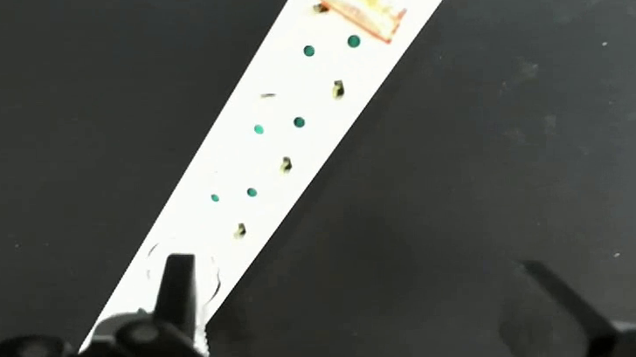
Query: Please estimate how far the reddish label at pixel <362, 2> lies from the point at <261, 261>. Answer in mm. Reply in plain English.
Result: The distance of the reddish label at pixel <362, 2> from the point at <261, 261> is about 155 millimetres.
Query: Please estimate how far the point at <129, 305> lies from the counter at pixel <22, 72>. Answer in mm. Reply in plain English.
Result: The distance of the point at <129, 305> from the counter at pixel <22, 72> is about 140 millimetres.
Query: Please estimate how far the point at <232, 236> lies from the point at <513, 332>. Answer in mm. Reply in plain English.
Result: The distance of the point at <232, 236> from the point at <513, 332> is about 186 millimetres.
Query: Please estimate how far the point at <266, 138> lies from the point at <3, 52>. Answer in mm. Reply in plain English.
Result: The distance of the point at <266, 138> from the point at <3, 52> is about 148 millimetres.
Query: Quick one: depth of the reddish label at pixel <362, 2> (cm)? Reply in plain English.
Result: Relative to the camera, the reddish label at pixel <362, 2> sits at a depth of 26.4 centimetres.
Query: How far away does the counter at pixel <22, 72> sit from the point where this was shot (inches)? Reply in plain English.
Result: The camera sees the counter at pixel <22, 72> at a depth of 12.8 inches.
